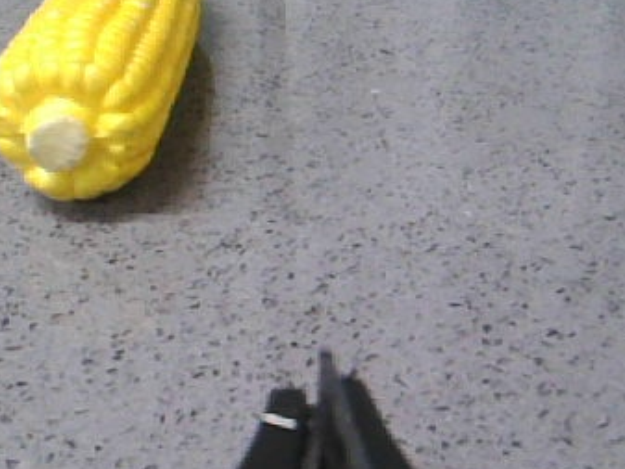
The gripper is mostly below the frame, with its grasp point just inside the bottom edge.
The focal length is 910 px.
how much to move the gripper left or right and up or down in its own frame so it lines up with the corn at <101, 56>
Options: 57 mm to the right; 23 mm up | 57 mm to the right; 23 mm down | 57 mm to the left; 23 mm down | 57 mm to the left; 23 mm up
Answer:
57 mm to the left; 23 mm up
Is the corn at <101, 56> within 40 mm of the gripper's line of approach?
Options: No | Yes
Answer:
No
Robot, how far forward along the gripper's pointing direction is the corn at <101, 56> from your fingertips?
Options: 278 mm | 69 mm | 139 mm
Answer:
139 mm
